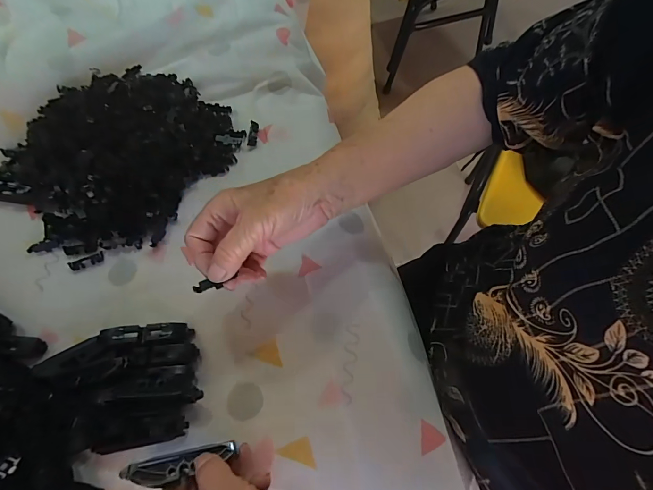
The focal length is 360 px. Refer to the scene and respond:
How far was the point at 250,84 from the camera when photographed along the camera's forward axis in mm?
476

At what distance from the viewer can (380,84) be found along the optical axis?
3.948ft

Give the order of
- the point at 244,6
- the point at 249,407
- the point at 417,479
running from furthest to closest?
the point at 244,6 → the point at 249,407 → the point at 417,479

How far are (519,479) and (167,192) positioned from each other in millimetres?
429

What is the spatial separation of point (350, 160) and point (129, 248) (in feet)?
0.87

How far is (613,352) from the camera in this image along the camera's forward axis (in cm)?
20.3

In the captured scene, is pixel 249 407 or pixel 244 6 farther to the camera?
pixel 244 6

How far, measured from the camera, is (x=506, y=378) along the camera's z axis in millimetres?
287

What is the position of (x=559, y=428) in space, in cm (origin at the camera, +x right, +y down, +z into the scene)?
(15.5, 12.2, 23.8)

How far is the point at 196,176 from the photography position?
0.43m

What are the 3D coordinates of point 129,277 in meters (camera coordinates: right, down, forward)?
(-0.210, 0.035, 0.383)

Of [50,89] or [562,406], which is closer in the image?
[562,406]

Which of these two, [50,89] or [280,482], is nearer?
[280,482]

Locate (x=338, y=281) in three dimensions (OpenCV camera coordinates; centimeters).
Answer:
(1.2, 3.7, 36.4)

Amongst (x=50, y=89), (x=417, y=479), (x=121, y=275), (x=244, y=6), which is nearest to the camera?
(x=417, y=479)

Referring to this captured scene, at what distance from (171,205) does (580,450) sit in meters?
0.41

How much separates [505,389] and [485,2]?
1134 mm

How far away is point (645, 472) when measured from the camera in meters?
0.19

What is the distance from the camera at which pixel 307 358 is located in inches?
13.31

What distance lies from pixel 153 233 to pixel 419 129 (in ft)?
0.97

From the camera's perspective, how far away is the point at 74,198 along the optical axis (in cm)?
38.2

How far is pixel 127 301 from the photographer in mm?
370

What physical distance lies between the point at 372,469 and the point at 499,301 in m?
0.18
